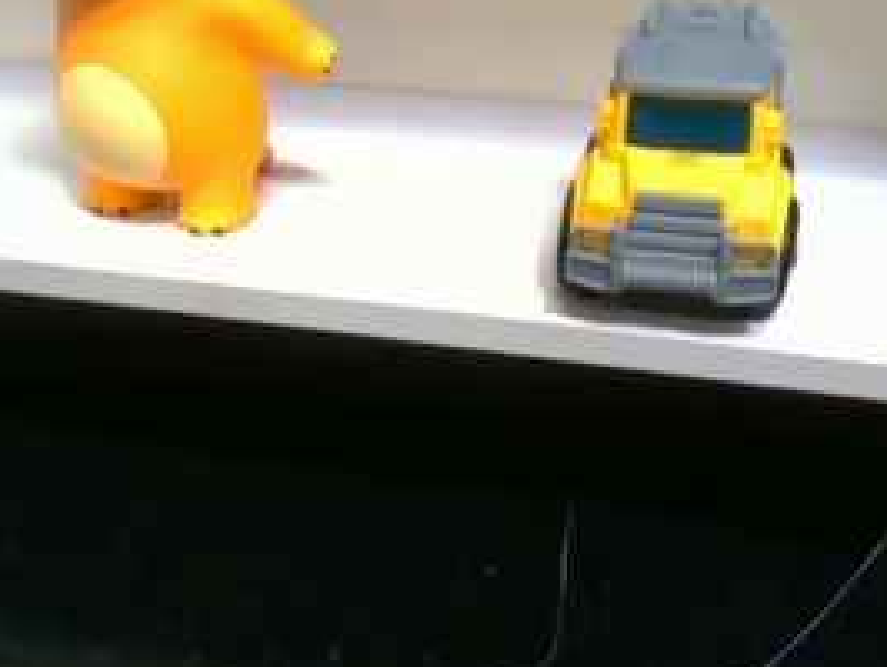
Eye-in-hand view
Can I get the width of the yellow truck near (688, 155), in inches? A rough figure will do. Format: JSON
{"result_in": 2}
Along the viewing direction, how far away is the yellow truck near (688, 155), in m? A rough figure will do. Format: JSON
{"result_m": 0.27}
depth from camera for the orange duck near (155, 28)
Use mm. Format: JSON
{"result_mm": 307}
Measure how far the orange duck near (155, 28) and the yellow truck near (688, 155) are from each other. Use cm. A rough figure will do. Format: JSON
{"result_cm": 16}
